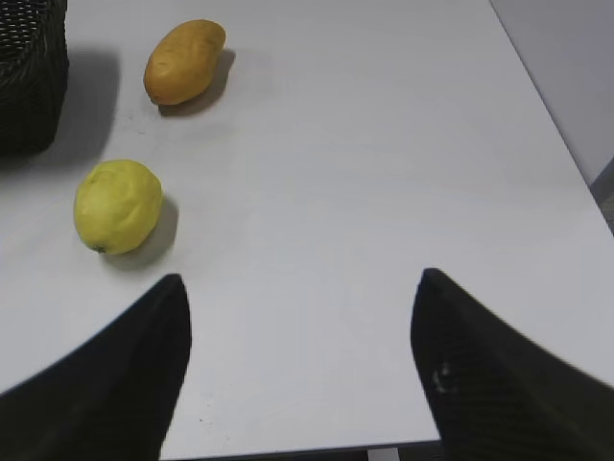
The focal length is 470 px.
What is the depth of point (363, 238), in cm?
37.9
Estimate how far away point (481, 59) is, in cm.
50.6
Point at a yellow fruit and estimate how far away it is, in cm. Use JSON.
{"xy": [117, 206], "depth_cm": 33.7}
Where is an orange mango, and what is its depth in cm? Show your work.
Position in the image: (184, 61)
Edges: (153, 52), (214, 73)
Size in pixels = √((214 - 153)² + (73 - 52)²) = 65 px
True size ≈ 5.9 cm
Depth = focal length · true size / size in pixels = 470 · 5.9 / 65 = 42.7 cm
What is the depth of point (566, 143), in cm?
44.0
